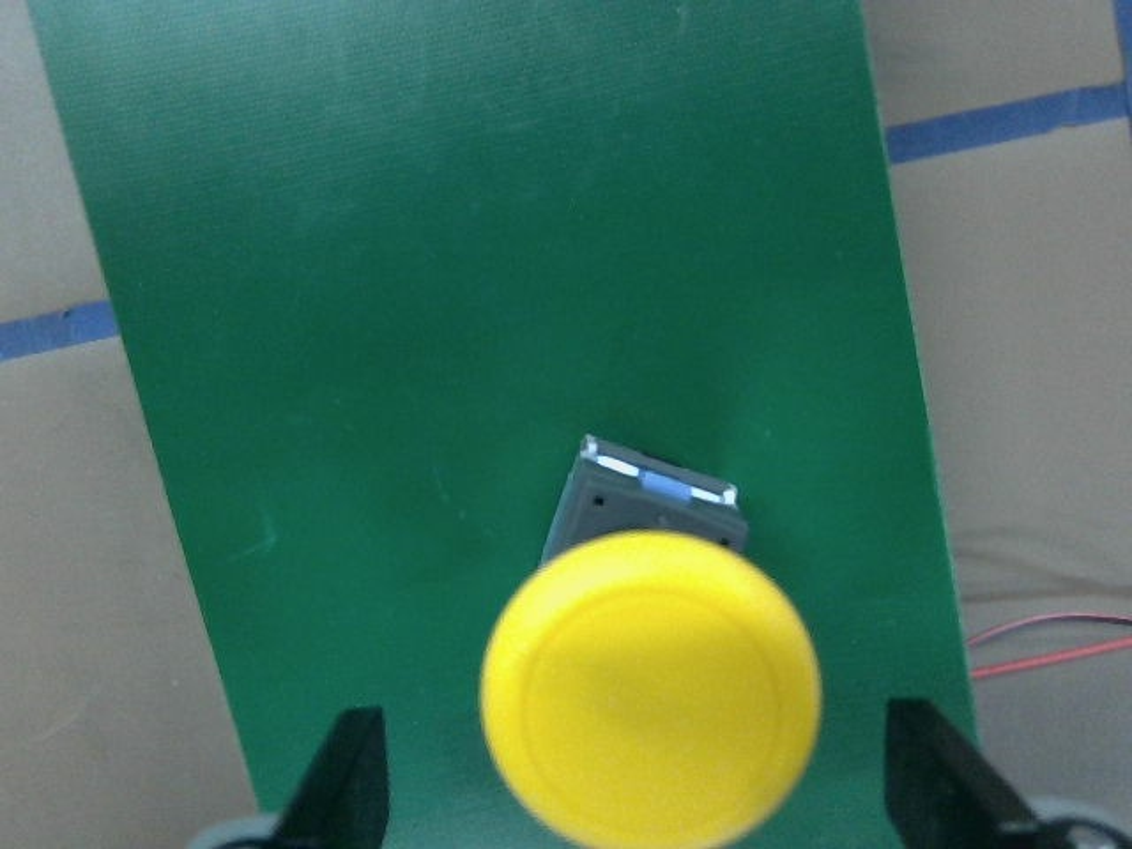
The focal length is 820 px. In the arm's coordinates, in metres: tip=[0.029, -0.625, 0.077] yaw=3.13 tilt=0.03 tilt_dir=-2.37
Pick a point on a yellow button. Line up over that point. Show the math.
Yellow button: at (650, 688)
Going straight down, the gripper lands at: (630, 720)
Gap right in the picture ≈ 0.001 m
Gap up in the picture ≈ 0.019 m
Picture right, in the arm's axes = (cos(yaw), sin(yaw)) = (cos(3.13), sin(3.13)) = (-1.000, 0.012)
Picture up, in the arm's axes = (-sin(yaw), cos(yaw)) = (-0.012, -1.000)
Move = gap right × picture right + gap up × picture up = 0.001 × (-1.000, 0.012) + 0.019 × (-0.012, -1.000) = (-0.001, -0.019) m
Target = tip + move = (0.029, -0.625) + (-0.001, -0.019) = (0.028, -0.644) m
Distance to move = √((-0.001)² + (-0.019)²) = 0.019 m
Lined up before the move (within 0.02 m)? 0.019 < 0.02, so yes
